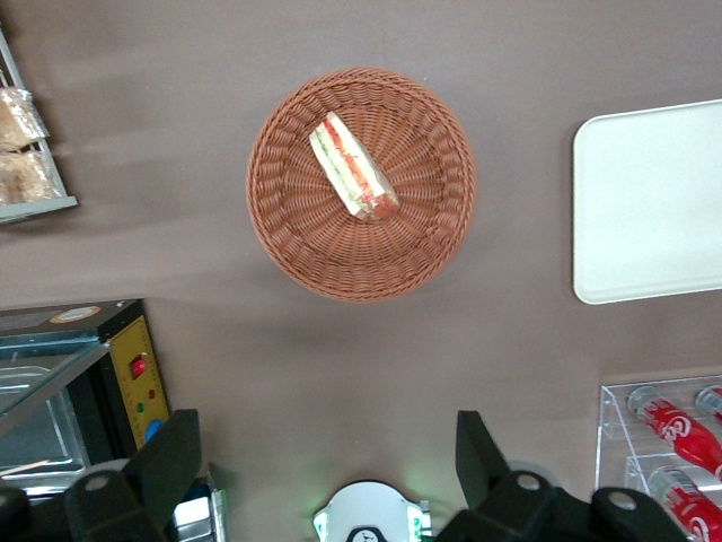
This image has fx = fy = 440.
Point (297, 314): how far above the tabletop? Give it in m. 0.000
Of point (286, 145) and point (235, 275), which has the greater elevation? point (286, 145)
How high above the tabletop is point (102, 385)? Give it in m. 0.128
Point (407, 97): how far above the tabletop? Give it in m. 0.046
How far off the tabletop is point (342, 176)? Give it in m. 0.101
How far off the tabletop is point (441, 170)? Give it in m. 0.018
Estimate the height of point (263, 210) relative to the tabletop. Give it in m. 0.042
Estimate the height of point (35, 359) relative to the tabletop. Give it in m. 0.139
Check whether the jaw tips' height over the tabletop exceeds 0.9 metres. No.
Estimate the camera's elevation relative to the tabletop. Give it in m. 0.619
